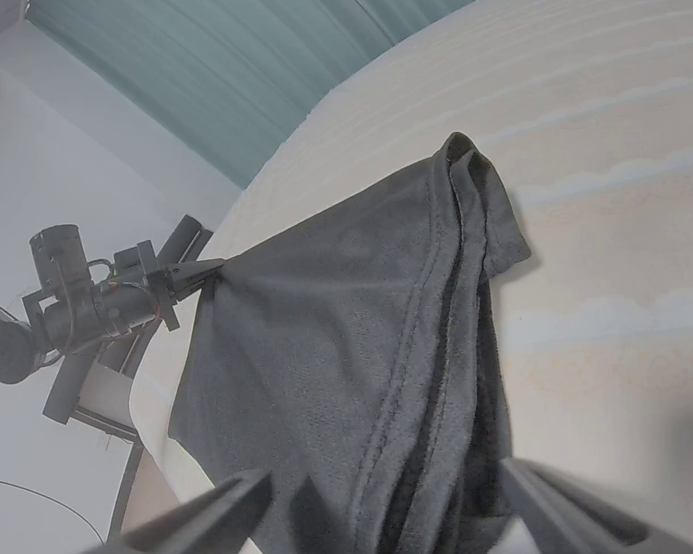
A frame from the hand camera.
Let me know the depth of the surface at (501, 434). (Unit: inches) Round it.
Roughly 3 in.
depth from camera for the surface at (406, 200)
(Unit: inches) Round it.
Roughly 8 in.
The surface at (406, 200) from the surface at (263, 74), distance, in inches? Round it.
Roughly 73 in.
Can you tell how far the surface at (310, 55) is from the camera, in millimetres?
Roughly 1416 mm.
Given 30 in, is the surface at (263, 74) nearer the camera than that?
Nope.
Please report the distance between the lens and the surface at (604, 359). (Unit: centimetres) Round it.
Roughly 7 cm.
